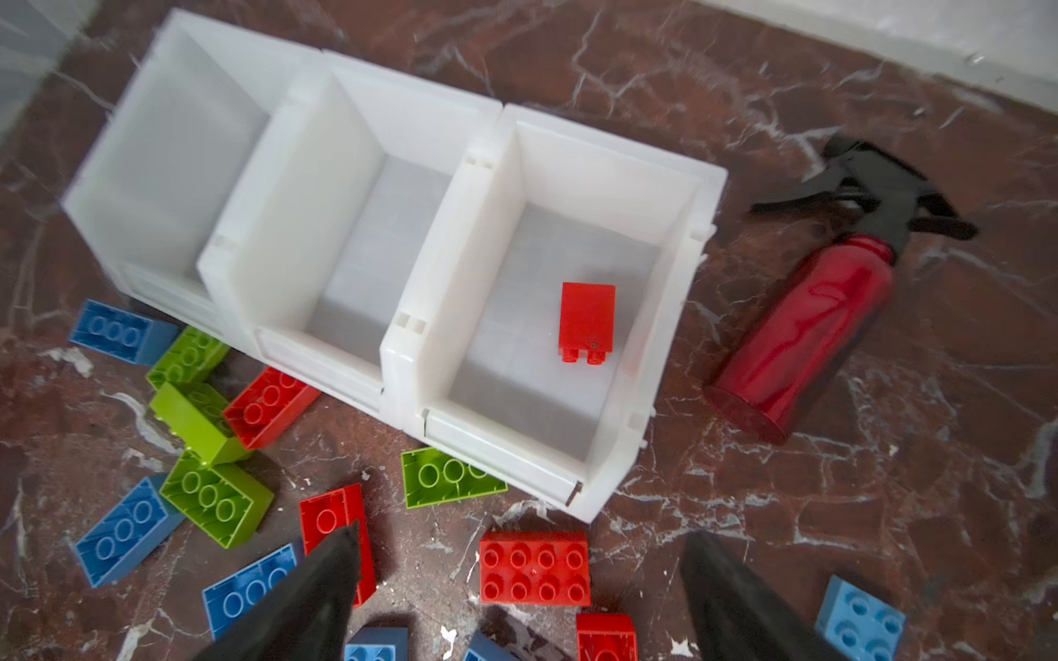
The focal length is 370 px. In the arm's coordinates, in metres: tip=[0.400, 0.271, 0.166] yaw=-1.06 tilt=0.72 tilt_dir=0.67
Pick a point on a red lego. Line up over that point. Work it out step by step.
Red lego: pixel (534, 565)
Where the gripper would land: (540, 483)
Offset right in the picture ≈ -0.006 m
Offset up in the picture ≈ -0.045 m
Picture right, in the arm's axes = (cos(yaw), sin(yaw)) = (cos(-1.06), sin(-1.06)) = (0.489, -0.872)
Picture up, in the arm's axes = (-sin(yaw), cos(yaw)) = (0.872, 0.489)
Move = offset right * picture right + offset up * picture up = -0.006 * (0.489, -0.872) + (-0.045) * (0.872, 0.489) = (-0.042, -0.017) m
New position = tip + move = (0.400, 0.271) + (-0.042, -0.017) = (0.358, 0.254) m
Length of the move = sqrt((-0.042)^2 + (-0.017)^2) = 0.045 m
Lined up to begin with (within 0.02 m)? 0.045 >= 0.02, so no
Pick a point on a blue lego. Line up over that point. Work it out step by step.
Blue lego: pixel (141, 519)
Where the gripper would land: (540, 483)
Offset right in the picture ≈ -0.270 m
Offset up in the picture ≈ -0.025 m
Picture right, in the arm's axes = (cos(yaw), sin(yaw)) = (cos(-1.06), sin(-1.06)) = (0.489, -0.872)
Picture up, in the arm's axes = (-sin(yaw), cos(yaw)) = (0.872, 0.489)
Move = offset right * picture right + offset up * picture up = -0.270 * (0.489, -0.872) + (-0.025) * (0.872, 0.489) = (-0.154, 0.223) m
New position = tip + move = (0.400, 0.271) + (-0.154, 0.223) = (0.246, 0.494) m
Length of the move = sqrt((-0.154)^2 + 0.223^2) = 0.271 m
Lined up to begin with (within 0.02 m)? 0.271 >= 0.02, so no
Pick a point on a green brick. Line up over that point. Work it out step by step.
Green brick: pixel (218, 497)
Where the gripper would land: (540, 483)
Offset right in the picture ≈ -0.214 m
Offset up in the picture ≈ -0.012 m
Picture right, in the arm's axes = (cos(yaw), sin(yaw)) = (cos(-1.06), sin(-1.06)) = (0.489, -0.872)
Picture up, in the arm's axes = (-sin(yaw), cos(yaw)) = (0.872, 0.489)
Move = offset right * picture right + offset up * picture up = -0.214 * (0.489, -0.872) + (-0.012) * (0.872, 0.489) = (-0.115, 0.181) m
New position = tip + move = (0.400, 0.271) + (-0.115, 0.181) = (0.285, 0.452) m
Length of the move = sqrt((-0.115)^2 + 0.181^2) = 0.214 m
Lined up to begin with (within 0.02 m)? 0.214 >= 0.02, so no
